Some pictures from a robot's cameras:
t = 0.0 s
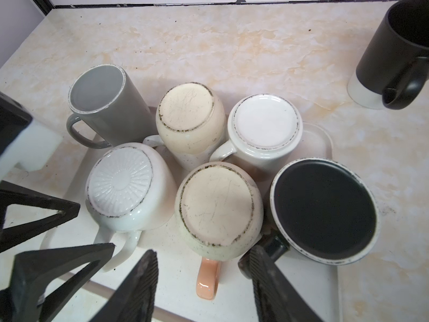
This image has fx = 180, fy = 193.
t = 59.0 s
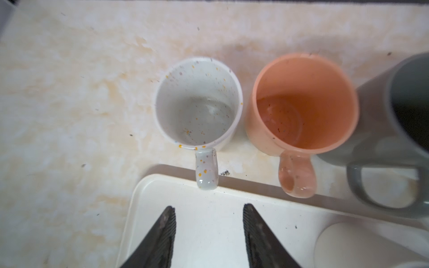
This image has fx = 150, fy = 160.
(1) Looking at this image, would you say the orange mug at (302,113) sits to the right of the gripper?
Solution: Yes.
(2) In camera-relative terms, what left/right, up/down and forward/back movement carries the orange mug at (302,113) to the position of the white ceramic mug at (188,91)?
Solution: 16 centimetres left, 3 centimetres up, 1 centimetre back.
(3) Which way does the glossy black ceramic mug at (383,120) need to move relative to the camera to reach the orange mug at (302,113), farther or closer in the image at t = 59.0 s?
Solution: Farther.
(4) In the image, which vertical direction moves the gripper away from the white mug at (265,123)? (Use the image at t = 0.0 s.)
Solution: Down.
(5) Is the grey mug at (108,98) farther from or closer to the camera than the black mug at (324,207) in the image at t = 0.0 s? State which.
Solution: Farther.
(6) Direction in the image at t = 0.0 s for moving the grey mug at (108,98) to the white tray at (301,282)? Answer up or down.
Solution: Down.
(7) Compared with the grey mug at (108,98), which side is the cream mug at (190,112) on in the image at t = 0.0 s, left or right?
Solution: Right.
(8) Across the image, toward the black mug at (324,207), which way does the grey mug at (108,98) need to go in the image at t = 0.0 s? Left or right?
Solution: Right.
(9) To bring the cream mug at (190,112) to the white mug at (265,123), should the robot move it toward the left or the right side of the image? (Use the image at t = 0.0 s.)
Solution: Right.
